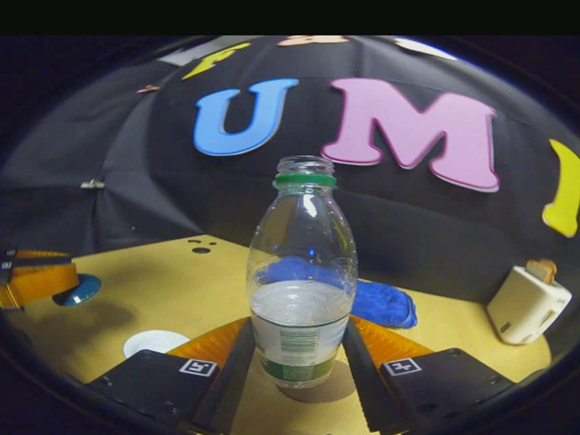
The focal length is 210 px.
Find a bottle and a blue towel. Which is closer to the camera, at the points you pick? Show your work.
Bottle: pixel (302, 255), depth ≈ 10.0 cm
Blue towel: pixel (385, 306), depth ≈ 34.7 cm
Comparison: 10.0 < 34.7
Closer to the camera: bottle
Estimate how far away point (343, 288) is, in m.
0.105
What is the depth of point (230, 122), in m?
0.437
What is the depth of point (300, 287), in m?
0.101
